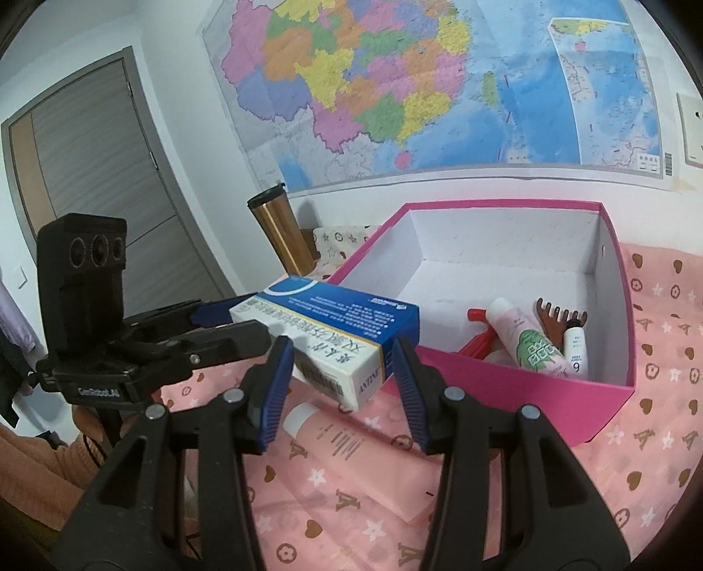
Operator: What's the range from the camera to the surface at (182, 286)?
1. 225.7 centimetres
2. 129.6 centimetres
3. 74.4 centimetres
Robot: 2.
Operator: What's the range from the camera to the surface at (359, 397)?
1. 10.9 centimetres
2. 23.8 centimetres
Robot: 1.
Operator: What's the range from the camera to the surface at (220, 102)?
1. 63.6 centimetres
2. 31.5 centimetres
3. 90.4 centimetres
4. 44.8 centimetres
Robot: 1.
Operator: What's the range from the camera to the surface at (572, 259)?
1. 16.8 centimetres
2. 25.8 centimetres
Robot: 2.
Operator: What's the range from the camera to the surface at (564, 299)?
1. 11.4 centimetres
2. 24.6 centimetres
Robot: 2.
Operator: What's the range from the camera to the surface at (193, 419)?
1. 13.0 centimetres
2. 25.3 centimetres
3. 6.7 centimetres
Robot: 3.
